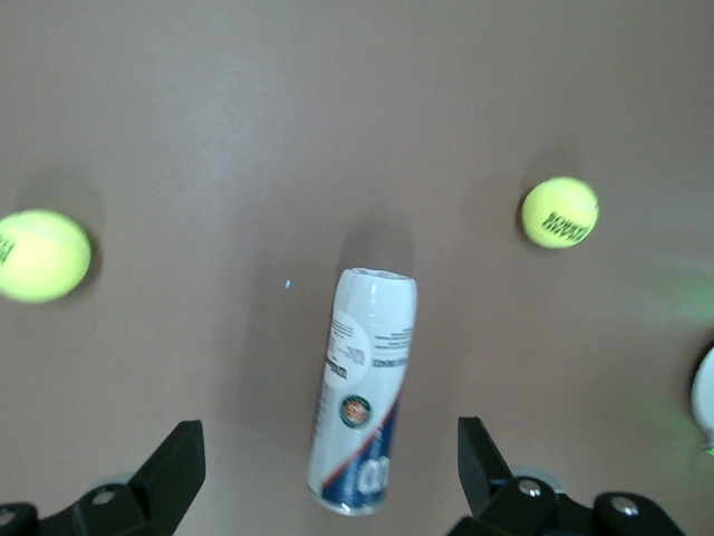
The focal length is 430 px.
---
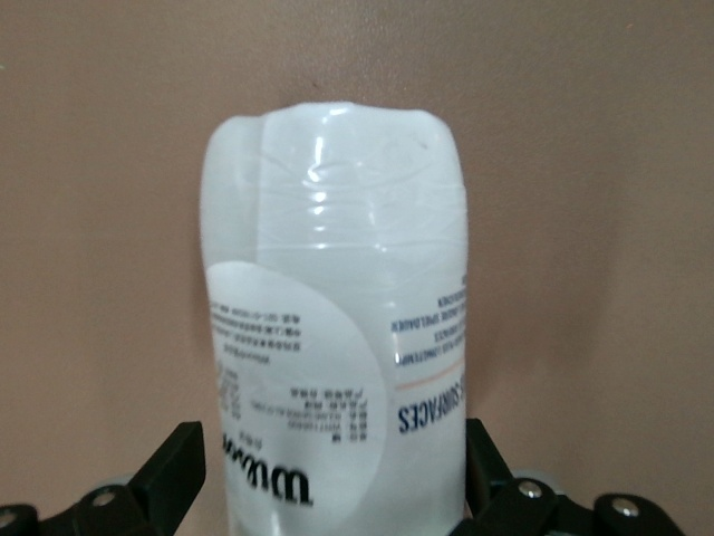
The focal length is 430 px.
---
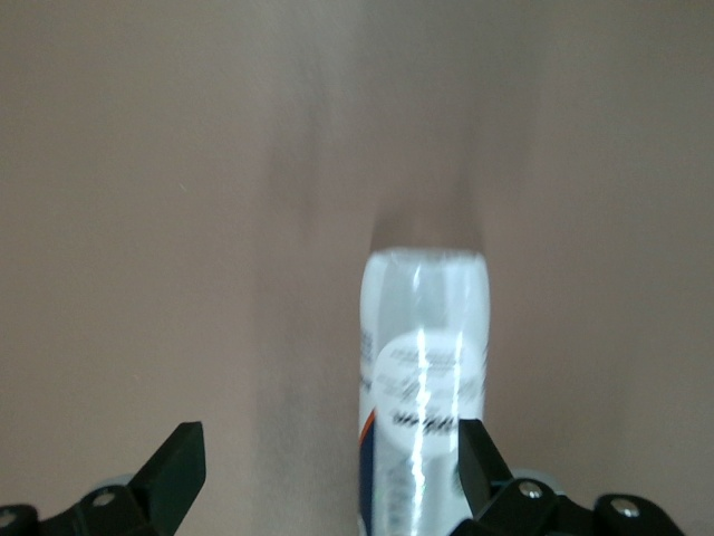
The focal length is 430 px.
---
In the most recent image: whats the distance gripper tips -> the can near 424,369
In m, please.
0.079 metres

